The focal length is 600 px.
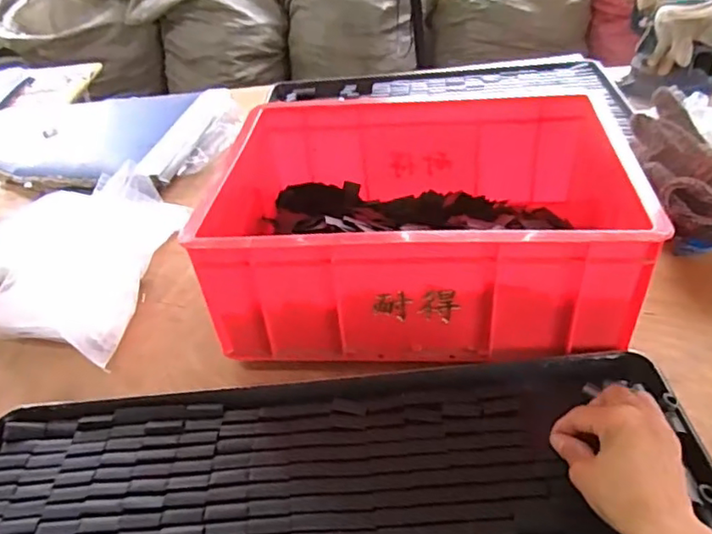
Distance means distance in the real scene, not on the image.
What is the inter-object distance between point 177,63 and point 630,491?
98.87 inches

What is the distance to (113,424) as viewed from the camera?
54.0 cm

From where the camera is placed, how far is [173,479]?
48.4 centimetres

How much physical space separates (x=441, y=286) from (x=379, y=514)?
7.75 inches

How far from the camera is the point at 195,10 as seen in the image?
2358mm

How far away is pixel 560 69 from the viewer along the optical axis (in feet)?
3.609

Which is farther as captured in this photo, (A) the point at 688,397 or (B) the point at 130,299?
(B) the point at 130,299

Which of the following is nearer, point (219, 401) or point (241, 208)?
point (219, 401)

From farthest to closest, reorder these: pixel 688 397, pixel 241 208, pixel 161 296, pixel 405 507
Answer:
pixel 161 296 > pixel 241 208 > pixel 688 397 > pixel 405 507

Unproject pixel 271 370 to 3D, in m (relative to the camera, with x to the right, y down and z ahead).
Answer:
(-0.084, 0.104, 0.591)

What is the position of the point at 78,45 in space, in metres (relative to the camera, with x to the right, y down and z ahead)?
(-0.992, -0.788, 2.198)

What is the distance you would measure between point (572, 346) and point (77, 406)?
1.508 feet

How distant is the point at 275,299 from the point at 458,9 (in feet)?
6.737

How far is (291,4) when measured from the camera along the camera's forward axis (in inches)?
95.47

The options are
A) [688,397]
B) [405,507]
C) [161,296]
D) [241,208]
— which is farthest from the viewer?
[161,296]

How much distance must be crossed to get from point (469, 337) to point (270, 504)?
0.229m

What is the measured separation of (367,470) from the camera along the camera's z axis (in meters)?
0.474

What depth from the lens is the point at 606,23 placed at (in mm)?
2281

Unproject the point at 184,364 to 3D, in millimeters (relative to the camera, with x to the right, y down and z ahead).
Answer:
(-177, 101, 614)

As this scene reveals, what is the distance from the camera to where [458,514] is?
437 mm

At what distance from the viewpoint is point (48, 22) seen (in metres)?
2.333

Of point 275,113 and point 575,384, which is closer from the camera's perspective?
point 575,384

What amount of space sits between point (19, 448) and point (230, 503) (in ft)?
0.681
